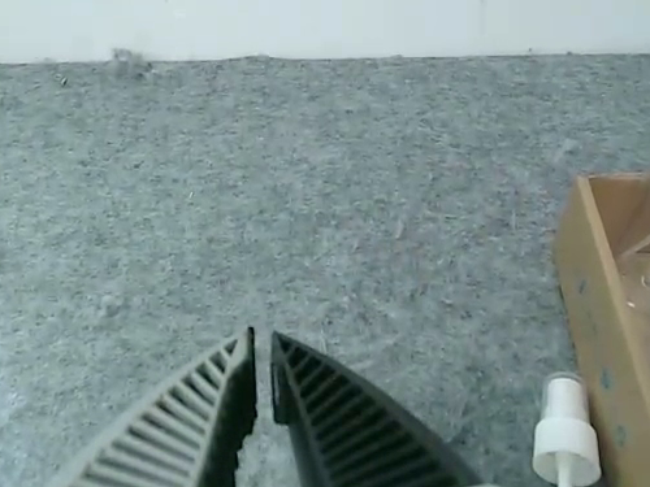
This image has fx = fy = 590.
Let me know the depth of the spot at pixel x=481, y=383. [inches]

11.0 inches.

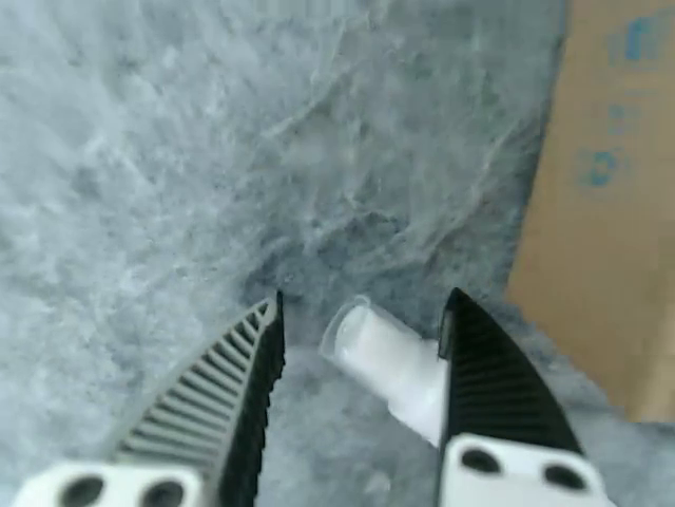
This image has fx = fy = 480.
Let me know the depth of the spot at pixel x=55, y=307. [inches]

4.9 inches.

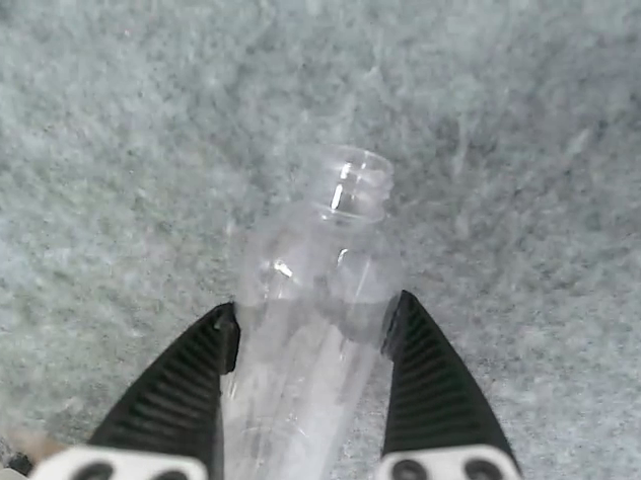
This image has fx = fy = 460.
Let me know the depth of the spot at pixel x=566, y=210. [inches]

4.9 inches.

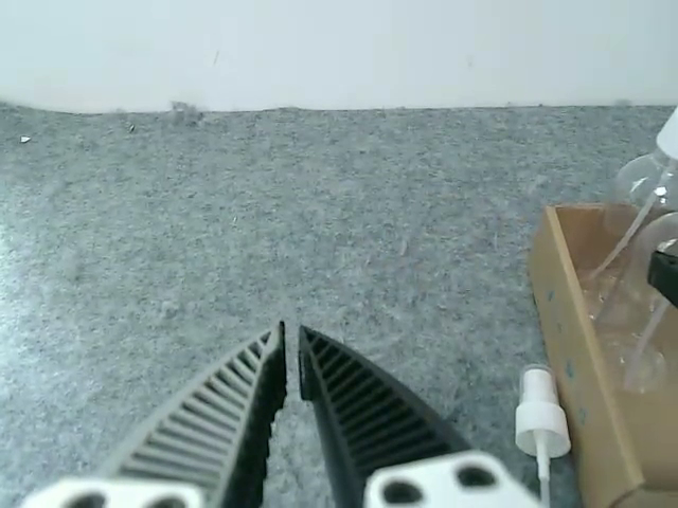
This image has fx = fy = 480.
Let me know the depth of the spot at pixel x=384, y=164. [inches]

17.0 inches.

